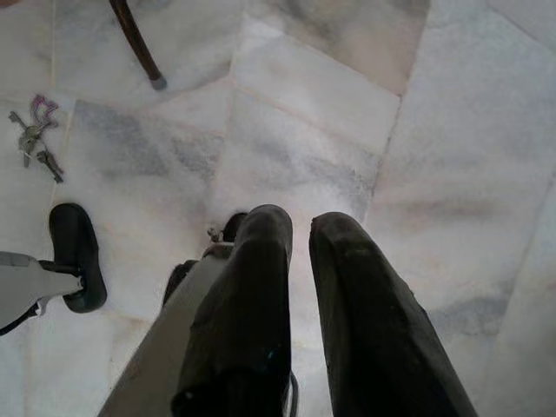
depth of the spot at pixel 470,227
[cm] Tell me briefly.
Relative to the camera, the spot at pixel 470,227 sits at a depth of 65.8 centimetres.
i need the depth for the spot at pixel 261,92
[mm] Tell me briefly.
The camera is separated from the spot at pixel 261,92 by 619 millimetres.
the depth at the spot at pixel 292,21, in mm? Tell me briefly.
The spot at pixel 292,21 is at a depth of 613 millimetres.
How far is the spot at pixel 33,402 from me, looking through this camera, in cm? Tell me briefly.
The depth of the spot at pixel 33,402 is 65.9 centimetres.
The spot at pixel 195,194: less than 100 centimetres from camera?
yep
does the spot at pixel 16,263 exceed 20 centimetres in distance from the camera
yep
